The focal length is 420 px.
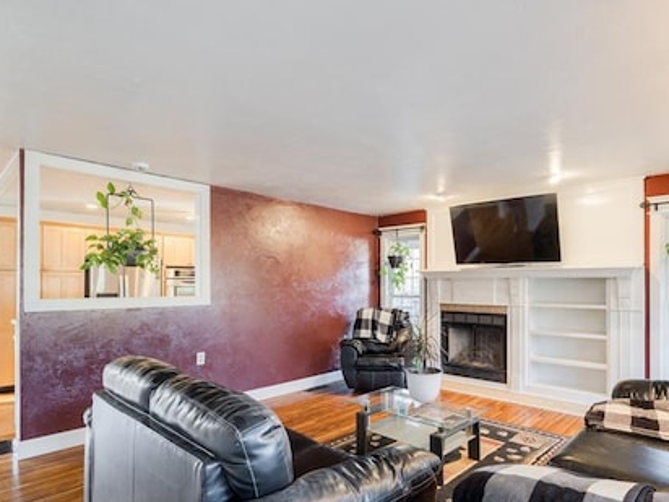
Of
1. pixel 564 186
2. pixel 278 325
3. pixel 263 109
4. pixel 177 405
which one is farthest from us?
pixel 278 325

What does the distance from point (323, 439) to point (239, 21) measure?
2.93 m

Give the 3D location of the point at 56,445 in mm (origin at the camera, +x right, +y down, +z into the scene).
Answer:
(-2180, 1568, 3515)

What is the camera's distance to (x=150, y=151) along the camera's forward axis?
3.54 meters

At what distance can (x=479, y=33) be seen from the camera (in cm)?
175

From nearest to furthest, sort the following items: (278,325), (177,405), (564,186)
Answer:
1. (177,405)
2. (564,186)
3. (278,325)

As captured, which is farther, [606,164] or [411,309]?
[411,309]

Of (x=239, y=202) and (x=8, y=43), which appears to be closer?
(x=8, y=43)

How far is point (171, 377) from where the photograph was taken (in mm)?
1676

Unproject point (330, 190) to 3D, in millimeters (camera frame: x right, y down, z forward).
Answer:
(-8, -644, 4733)

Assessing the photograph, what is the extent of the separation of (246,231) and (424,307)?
242cm

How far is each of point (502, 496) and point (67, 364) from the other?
367cm

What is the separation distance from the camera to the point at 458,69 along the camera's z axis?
2035 mm

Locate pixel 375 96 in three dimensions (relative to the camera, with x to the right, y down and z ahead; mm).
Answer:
(248, -843, 2380)

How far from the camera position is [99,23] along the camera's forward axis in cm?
185

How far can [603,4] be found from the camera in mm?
1513

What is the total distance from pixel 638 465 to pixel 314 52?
2345mm

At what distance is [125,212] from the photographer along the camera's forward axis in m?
5.76

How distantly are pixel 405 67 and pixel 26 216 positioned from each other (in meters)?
3.12

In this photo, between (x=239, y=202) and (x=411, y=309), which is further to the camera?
(x=411, y=309)

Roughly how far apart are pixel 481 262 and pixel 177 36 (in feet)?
12.8

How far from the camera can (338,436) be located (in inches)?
134

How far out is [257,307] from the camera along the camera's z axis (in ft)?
16.2
